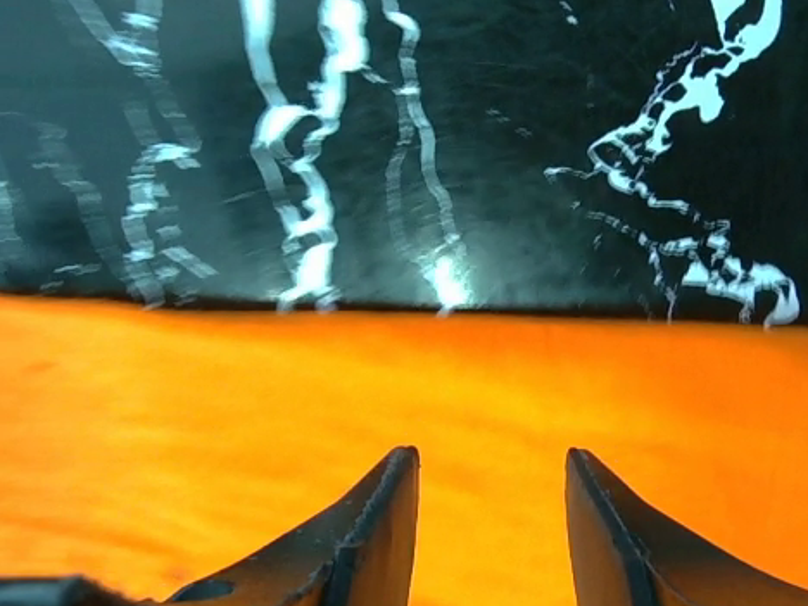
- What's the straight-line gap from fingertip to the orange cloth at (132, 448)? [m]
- Looks like 0.194 metres.
